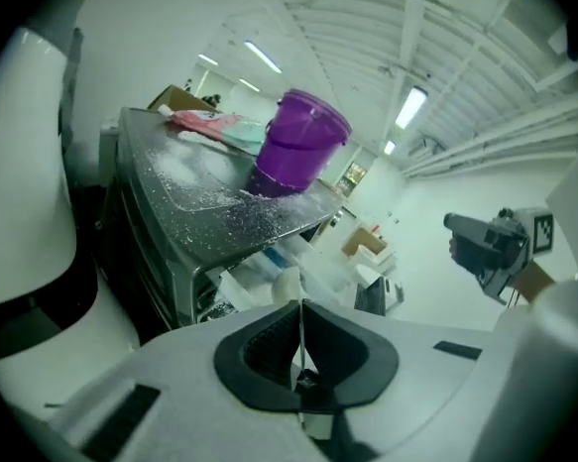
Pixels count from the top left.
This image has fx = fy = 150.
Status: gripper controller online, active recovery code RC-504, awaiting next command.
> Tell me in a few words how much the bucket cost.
Can't tell from the photo
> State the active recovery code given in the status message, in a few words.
RC-504
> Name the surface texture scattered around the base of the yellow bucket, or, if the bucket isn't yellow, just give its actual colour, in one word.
Purple
> If I'm looking through this camera, how far away is the point at (x=288, y=286)?
121 mm.
> How far does the camera sit from the spot at pixel (x=350, y=330)?
63 mm.
> Which sits in front relative to the camera, the point at (x=255, y=267) or the spot at pixel (x=359, y=103)?
The point at (x=255, y=267).
> How far is the point at (x=288, y=286) to the point at (x=255, y=267)?
84 mm.
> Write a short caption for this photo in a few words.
Purple bucket on a powder-strewn surface
